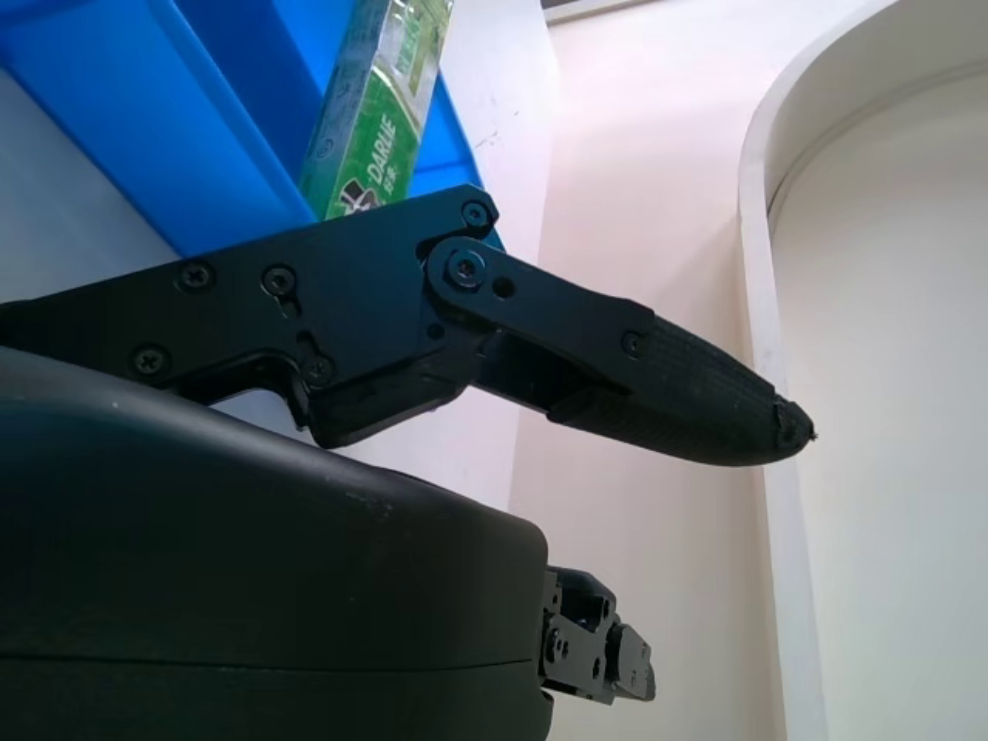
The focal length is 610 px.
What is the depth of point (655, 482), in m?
0.787
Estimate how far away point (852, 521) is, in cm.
69.6
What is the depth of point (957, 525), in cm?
65.4
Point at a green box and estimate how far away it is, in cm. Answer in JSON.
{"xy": [372, 131], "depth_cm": 23.5}
